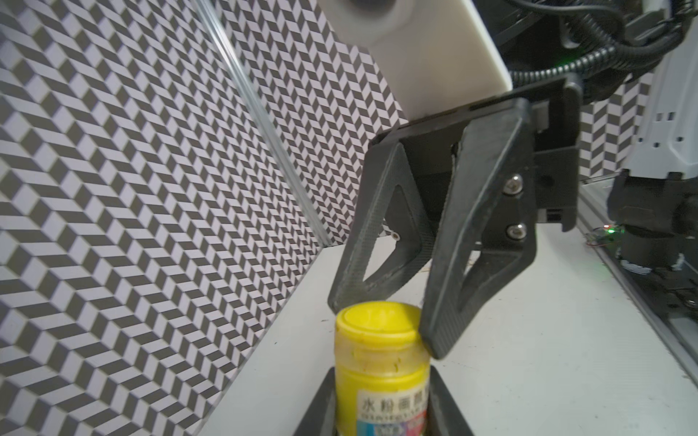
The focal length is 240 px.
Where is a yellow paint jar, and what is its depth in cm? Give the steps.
Pixel: (381, 356)
Endpoints: (335, 368), (429, 368)
Size in the image = 429 - 335 = 94 px
True size ≈ 3.0 cm
Distance = focal length * true size / size in the image = 240 * 3.0 / 94 = 7.7 cm
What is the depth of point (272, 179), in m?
0.72
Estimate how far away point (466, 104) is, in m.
0.11
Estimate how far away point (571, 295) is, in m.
0.39
